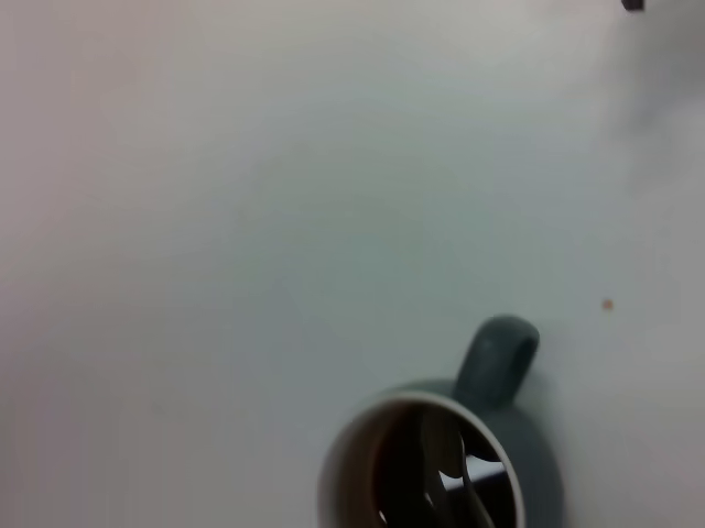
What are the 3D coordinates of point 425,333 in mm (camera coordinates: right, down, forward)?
(41, 34, 338)

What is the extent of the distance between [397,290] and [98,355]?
0.637ft

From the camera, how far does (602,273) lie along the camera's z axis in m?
0.312

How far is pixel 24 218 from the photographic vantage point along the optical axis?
0.458 metres

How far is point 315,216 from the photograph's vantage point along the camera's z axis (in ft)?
1.229

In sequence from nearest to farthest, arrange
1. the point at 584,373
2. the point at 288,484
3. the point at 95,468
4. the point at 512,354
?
the point at 512,354
the point at 584,373
the point at 288,484
the point at 95,468

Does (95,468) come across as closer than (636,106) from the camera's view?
No

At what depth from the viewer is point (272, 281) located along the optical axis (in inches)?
14.86

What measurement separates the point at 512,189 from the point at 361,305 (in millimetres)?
97

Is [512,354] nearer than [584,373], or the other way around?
[512,354]

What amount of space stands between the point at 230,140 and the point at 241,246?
0.068 m

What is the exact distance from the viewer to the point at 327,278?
364 millimetres

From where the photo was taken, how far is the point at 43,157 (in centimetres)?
46.2

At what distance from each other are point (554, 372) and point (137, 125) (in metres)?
0.297

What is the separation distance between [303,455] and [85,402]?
149mm

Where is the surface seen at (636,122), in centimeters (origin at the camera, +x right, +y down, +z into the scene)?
(13.7, -6.8, 31.9)

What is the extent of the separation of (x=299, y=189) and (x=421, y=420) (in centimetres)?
15.3

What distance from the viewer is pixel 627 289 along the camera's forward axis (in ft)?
1.006

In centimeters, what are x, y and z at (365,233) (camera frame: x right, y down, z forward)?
(1.1, -1.8, 36.1)

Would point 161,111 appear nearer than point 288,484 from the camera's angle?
No

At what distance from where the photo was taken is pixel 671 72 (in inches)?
12.46

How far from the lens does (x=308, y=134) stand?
0.386 m

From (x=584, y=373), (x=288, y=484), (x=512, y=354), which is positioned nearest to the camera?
(x=512, y=354)
